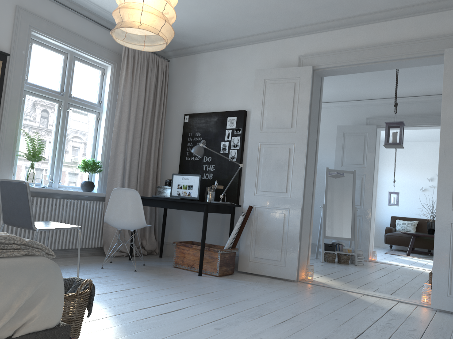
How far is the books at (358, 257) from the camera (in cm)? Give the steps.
Endpoints: (350, 257), (364, 256)
Actual span ~ 21.7 cm
Span in the image = sqrt((364 - 350)**2 + (257 - 256)**2) = 14 px
Focal length ~ 390 px
Depth = focal length * actual span / span in the image = 390 * 21.7 / 14 = 604.5 cm
